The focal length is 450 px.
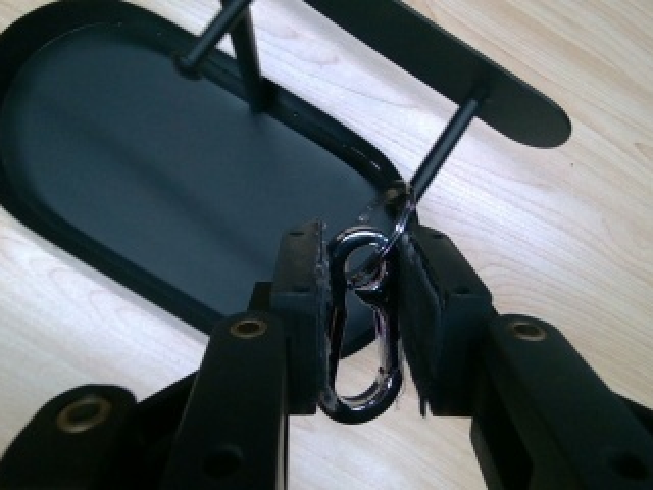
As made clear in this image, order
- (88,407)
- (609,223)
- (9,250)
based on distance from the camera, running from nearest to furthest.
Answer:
(88,407)
(9,250)
(609,223)

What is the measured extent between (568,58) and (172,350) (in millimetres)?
350

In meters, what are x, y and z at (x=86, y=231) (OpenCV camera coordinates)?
(-0.160, -0.009, 0.294)

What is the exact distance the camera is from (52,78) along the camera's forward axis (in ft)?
0.965

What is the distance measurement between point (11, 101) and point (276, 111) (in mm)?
176

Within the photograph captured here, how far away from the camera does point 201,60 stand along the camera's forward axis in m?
0.116

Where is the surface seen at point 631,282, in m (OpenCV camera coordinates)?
(0.221, 0.027, 0.320)

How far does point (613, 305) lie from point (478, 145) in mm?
151

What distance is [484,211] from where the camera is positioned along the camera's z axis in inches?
12.38

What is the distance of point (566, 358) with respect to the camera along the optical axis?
0.066 meters

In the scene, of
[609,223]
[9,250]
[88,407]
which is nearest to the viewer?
[88,407]

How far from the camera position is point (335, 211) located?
0.304m

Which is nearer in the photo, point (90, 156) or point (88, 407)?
point (88, 407)

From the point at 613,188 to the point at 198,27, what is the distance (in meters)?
0.317

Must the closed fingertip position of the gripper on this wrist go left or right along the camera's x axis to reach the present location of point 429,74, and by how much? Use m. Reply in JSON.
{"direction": "right", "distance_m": 0.020}

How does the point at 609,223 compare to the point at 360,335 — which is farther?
the point at 609,223

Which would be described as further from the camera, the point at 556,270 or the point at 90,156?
the point at 556,270

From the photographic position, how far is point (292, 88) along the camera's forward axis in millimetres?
308

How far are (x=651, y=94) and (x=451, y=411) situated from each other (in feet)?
1.177

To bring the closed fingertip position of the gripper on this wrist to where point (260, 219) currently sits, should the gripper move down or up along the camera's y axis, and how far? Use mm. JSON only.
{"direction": "up", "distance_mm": 24}

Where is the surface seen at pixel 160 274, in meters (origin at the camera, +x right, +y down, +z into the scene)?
(-0.111, 0.020, 0.296)

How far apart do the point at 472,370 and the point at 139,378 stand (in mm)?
271

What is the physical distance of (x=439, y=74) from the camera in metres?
0.121

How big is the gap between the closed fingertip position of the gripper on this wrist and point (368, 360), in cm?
20.6

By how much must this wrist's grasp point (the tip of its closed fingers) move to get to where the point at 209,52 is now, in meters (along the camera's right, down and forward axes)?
(-0.040, -0.058, 0.005)

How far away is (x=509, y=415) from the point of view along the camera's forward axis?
0.218 feet

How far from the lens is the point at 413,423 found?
0.305m
